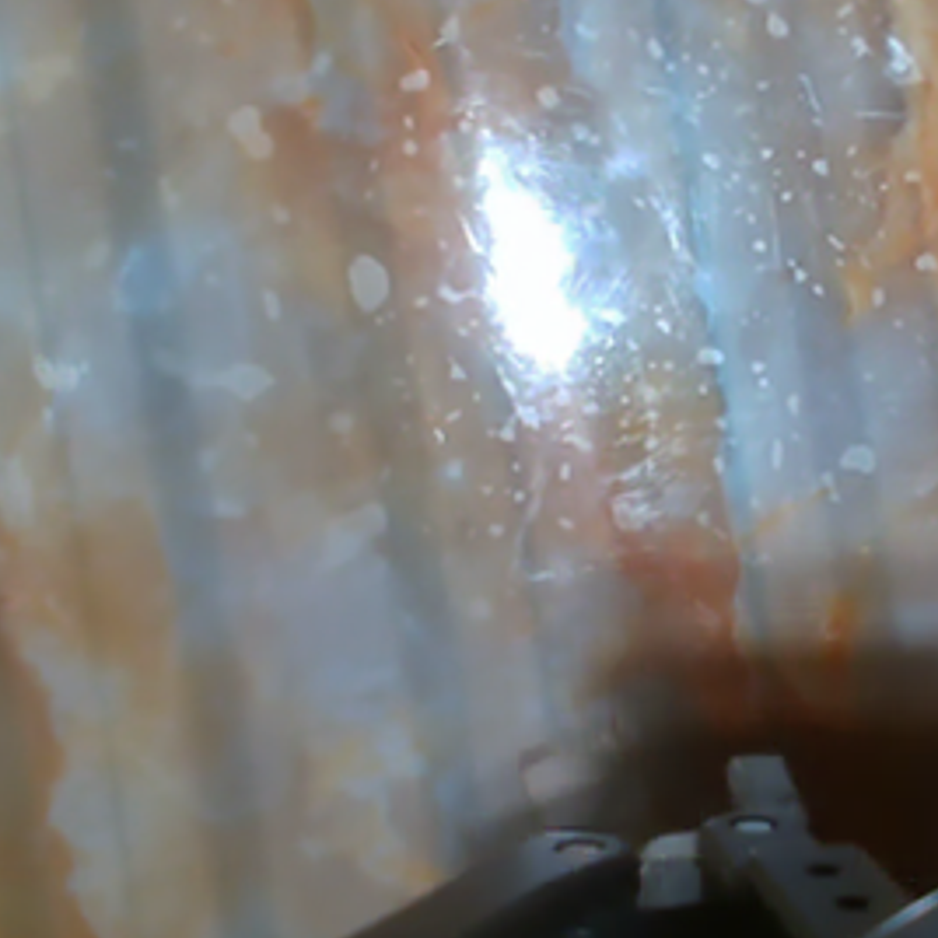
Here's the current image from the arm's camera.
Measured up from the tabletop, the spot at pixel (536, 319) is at 0.0 centimetres.
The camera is 32.8 centimetres above the tabletop.
